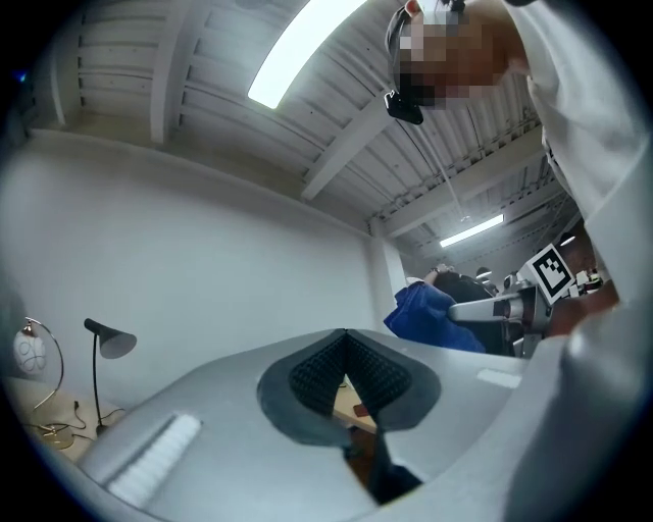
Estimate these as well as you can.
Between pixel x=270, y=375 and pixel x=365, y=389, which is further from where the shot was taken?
Pixel x=365, y=389
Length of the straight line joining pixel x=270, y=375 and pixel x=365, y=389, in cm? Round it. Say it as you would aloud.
Six centimetres
